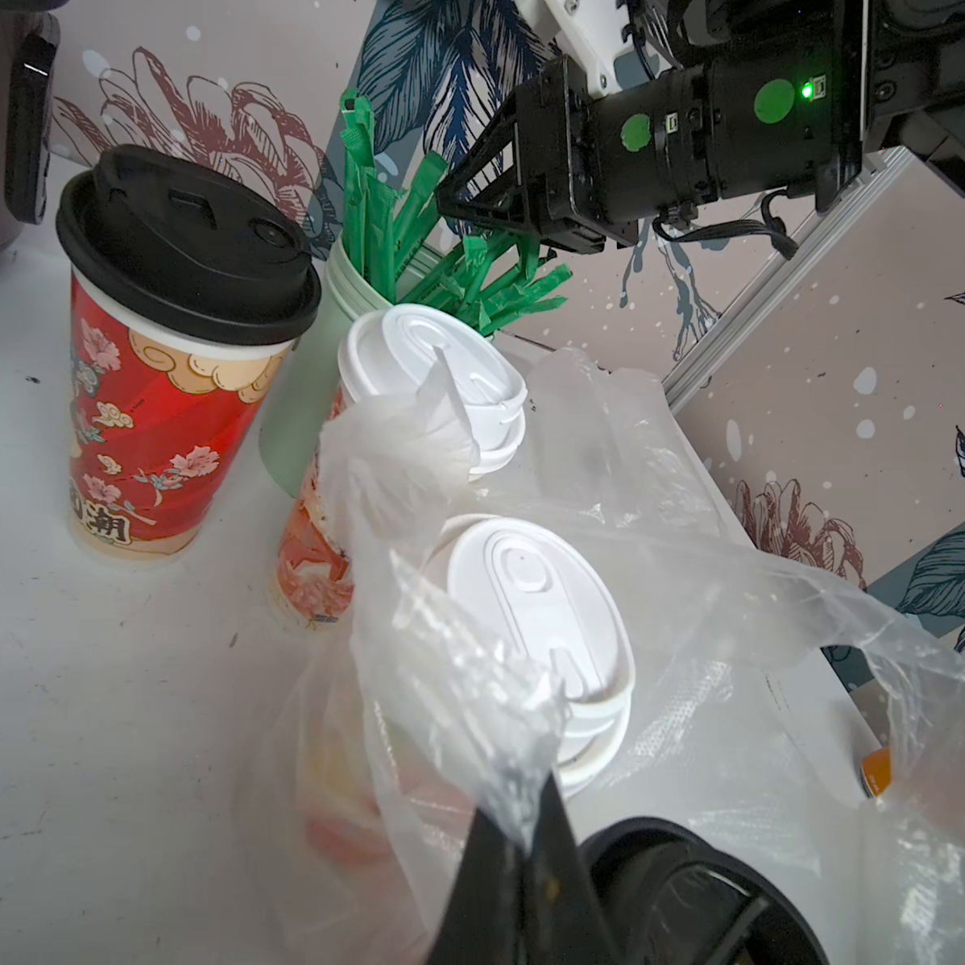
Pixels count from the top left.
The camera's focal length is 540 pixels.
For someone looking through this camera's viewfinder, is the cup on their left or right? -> left
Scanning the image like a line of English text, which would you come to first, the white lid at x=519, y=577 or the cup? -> the cup
